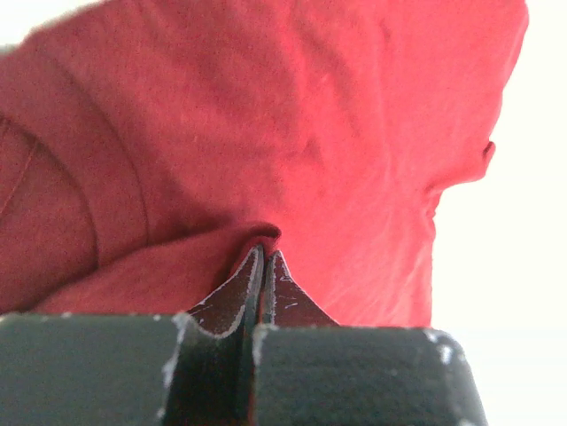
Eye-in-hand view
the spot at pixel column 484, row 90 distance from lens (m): 0.260
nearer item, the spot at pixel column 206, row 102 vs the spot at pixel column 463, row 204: spot at pixel column 206, row 102
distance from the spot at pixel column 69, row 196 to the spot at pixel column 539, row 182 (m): 0.387
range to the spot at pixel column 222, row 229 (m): 0.159
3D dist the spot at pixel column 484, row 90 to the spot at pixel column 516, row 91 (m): 0.050
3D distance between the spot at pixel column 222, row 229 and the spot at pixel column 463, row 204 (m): 0.312
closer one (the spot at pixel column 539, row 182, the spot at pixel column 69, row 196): spot at pixel column 69, row 196
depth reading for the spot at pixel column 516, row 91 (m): 0.286
